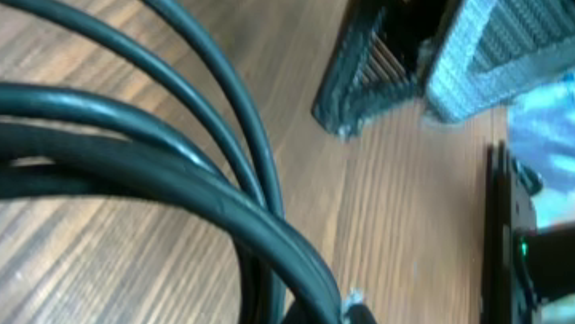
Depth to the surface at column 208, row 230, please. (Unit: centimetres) About 22.9 centimetres.
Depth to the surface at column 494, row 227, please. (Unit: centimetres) About 47.7 centimetres.
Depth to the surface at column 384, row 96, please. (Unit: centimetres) About 21.7 centimetres.
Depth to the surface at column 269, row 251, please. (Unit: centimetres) About 7.2 centimetres.
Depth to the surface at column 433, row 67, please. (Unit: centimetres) About 13.4 centimetres.
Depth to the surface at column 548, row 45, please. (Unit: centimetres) About 14.0 centimetres.
